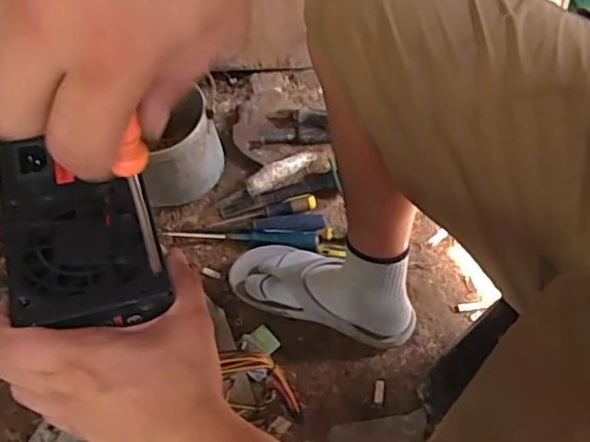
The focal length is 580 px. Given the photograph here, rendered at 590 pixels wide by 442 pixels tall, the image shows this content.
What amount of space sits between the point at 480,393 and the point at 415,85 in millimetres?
235

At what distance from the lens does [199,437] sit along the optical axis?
292 millimetres

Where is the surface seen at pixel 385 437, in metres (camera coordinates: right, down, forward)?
(0.120, 0.286, 0.749)

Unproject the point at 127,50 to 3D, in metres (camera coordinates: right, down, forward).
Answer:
(-0.050, -0.050, 0.178)

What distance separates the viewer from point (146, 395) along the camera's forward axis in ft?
1.005

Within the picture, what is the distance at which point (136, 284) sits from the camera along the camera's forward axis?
33.5cm

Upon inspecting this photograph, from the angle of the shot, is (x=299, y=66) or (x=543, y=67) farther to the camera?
(x=299, y=66)

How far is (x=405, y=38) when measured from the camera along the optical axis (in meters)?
0.448

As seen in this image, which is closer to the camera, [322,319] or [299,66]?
[322,319]

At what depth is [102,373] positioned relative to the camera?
0.309 metres

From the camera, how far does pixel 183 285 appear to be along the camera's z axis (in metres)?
0.350

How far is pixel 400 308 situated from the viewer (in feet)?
2.479

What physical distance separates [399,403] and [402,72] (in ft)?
1.587

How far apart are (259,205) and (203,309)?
597mm

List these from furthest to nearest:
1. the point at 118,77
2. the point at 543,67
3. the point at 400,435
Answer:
1. the point at 400,435
2. the point at 543,67
3. the point at 118,77

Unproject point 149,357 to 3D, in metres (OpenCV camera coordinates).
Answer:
(-0.079, 0.074, 0.314)

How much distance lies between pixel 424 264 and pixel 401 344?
0.146m

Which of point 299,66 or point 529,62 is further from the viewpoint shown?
point 299,66

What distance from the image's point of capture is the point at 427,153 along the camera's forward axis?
1.543ft

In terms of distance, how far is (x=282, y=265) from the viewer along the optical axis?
84.9 cm

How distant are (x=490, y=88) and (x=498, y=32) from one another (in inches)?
1.59

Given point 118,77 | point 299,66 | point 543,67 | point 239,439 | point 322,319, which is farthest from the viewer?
point 299,66

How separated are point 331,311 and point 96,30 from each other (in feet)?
2.131
